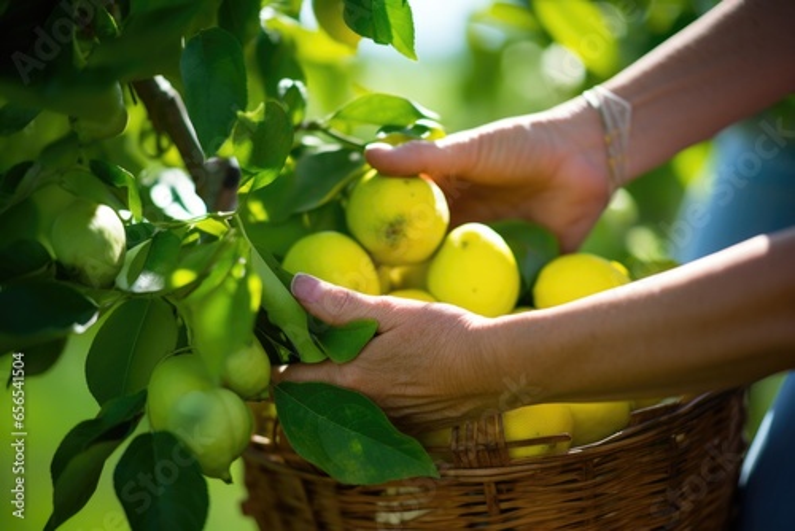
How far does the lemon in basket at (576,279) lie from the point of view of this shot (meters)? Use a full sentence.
The lemon in basket at (576,279) has a depth from the camera of 0.985 meters.
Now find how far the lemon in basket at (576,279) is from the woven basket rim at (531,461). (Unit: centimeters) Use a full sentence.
The real-world distance between the woven basket rim at (531,461) and the lemon in basket at (576,279) is approximately 16.0 centimeters.
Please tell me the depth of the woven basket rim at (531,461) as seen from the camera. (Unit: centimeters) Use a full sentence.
From the lens, the woven basket rim at (531,461) is about 87.6 centimeters away.
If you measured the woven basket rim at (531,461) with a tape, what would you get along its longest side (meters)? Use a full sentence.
Physically, the woven basket rim at (531,461) is about 0.314 meters in length.
